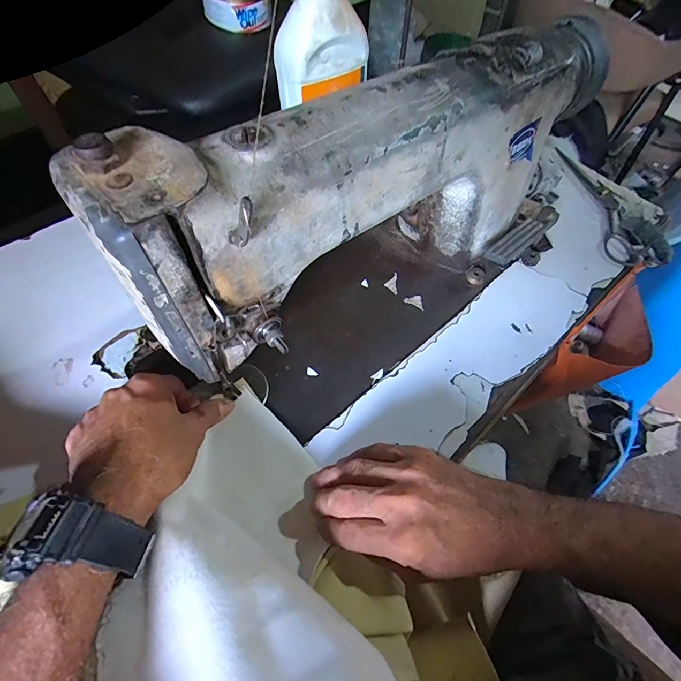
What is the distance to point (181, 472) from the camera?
27.0 centimetres

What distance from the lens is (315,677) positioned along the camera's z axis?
0.655 feet

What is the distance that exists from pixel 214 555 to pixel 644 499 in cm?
126.8

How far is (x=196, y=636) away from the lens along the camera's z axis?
0.713 feet

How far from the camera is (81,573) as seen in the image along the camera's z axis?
20.3cm

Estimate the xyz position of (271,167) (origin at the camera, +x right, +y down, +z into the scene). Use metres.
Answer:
(-0.036, -0.091, 0.198)

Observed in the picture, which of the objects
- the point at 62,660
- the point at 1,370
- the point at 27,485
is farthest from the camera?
the point at 1,370

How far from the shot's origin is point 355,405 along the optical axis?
0.366 m

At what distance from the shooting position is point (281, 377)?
386mm

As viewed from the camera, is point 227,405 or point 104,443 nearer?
point 104,443

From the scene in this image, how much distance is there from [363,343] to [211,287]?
8.78 inches

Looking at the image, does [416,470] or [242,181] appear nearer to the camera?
[242,181]

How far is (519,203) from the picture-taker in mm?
430

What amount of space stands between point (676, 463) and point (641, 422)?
0.505 feet

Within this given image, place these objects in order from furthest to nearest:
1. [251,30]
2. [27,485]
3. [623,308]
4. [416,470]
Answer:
[251,30], [623,308], [27,485], [416,470]

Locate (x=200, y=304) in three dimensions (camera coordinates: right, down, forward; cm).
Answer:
(-7.7, -2.1, 21.2)

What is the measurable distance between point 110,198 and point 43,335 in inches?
12.79

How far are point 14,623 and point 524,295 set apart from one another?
0.478 meters

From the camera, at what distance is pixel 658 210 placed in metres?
0.505

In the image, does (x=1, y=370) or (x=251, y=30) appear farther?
(x=251, y=30)

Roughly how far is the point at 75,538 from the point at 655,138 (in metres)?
2.557

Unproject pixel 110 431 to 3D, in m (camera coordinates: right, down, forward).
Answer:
(-0.153, 0.060, 0.262)

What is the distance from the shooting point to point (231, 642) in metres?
0.213
